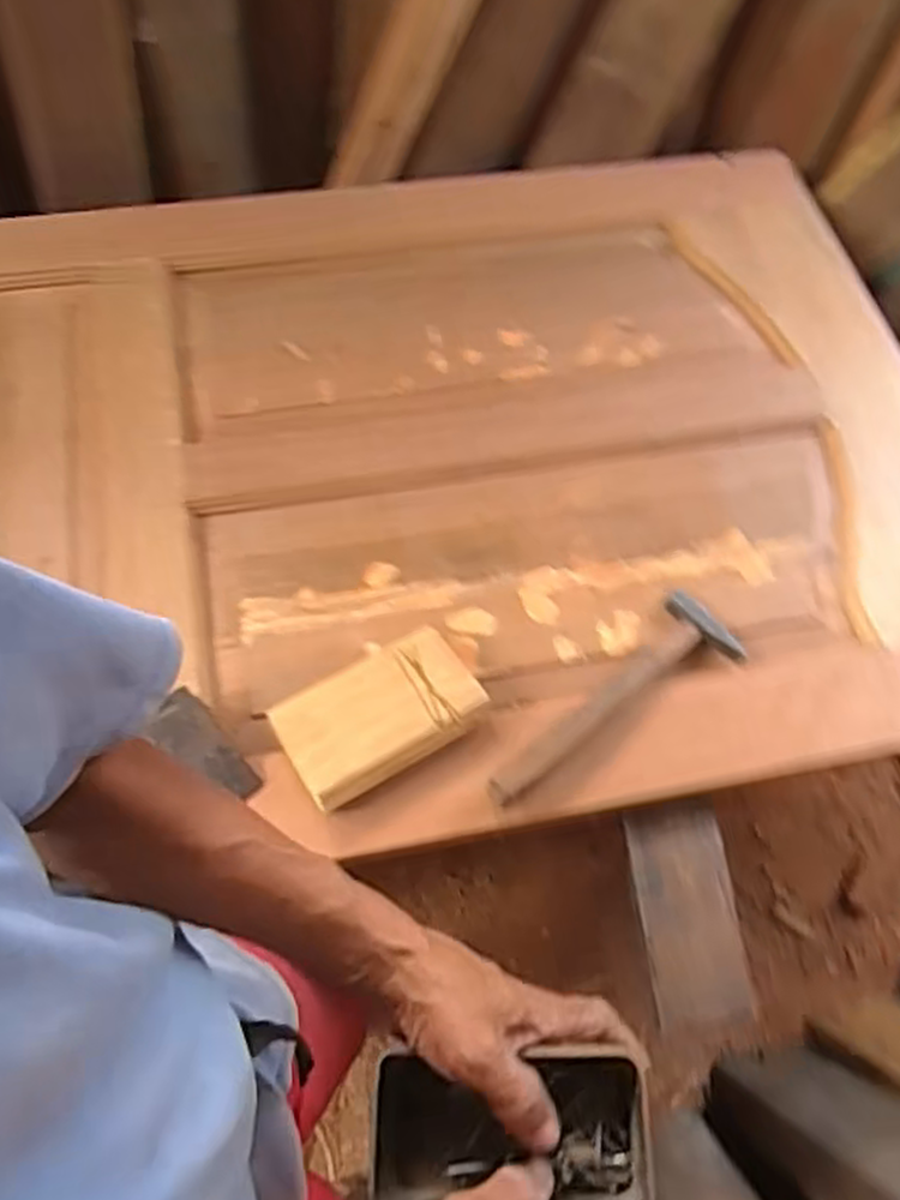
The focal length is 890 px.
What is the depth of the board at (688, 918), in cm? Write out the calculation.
Edges: (664, 804), (709, 1033)
True size ~ 20.2 cm
Size in pixels = sqrt((709 - 664)**2 + (1033 - 804)**2) = 233 px
Depth = focal length * true size / size in pixels = 890 * 20.2 / 233 = 77.2 cm
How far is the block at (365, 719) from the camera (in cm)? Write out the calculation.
Edges: (292, 769), (468, 667)
True size ~ 17.7 cm
Size in pixels = sqrt((468 - 292)**2 + (769 - 667)**2) = 203 px
Depth = focal length * true size / size in pixels = 890 * 17.7 / 203 = 77.6 cm
